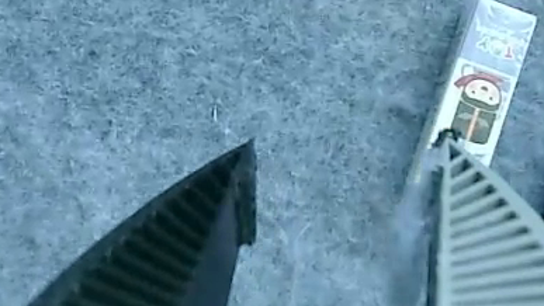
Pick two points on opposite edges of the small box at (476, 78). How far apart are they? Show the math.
Actual size ≈ 1.7 cm
Edge pixels: (448, 69), (514, 90)
Size in the image = sqrt((514 - 448)^2 + (90 - 69)^2) = 69 px
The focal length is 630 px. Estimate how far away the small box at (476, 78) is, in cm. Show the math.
Distance = focal length * actual size / size in the image = 630 * 1.7 / 69 = 15.5 cm
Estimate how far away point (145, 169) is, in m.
0.17
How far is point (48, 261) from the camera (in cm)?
17.0
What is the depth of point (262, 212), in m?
0.17
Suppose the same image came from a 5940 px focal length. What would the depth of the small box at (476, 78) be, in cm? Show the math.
Distance = focal length * actual size / size in the image = 5940 * 1.7 / 69 = 146.3 cm
